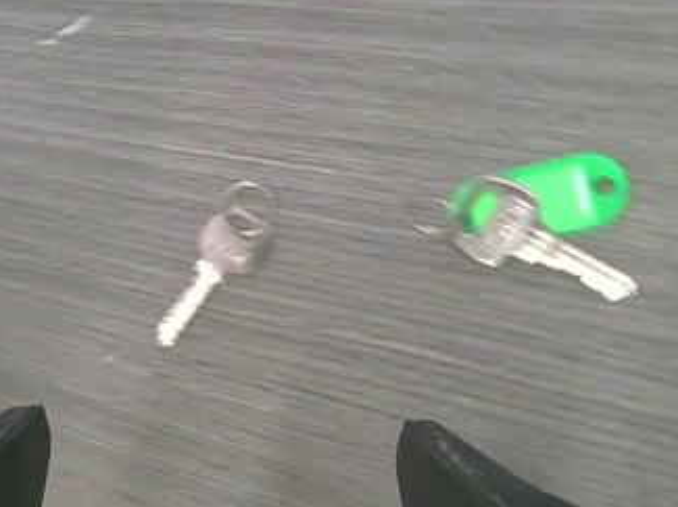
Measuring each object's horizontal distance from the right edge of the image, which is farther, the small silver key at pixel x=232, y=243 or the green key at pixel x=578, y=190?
the small silver key

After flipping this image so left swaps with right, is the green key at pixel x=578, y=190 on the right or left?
left

